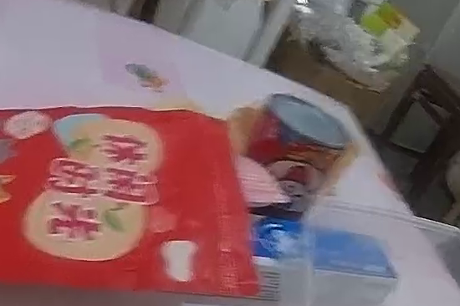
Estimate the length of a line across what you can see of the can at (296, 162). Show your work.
Physical size ≈ 6.1 cm
Edges: (251, 133), (326, 181)
Size in the image = sqrt((326 - 251)^2 + (181 - 133)^2) = 89 px
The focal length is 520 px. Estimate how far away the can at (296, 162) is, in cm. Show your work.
Depth = focal length * physical size / size in the image = 520 * 6.1 / 89 = 35.6 cm
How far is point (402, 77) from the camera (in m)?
1.785
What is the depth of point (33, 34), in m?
0.505
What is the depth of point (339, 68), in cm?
157.7
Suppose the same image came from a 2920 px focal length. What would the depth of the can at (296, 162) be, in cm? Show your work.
Depth = focal length * physical size / size in the image = 2920 * 6.1 / 89 = 200.1 cm
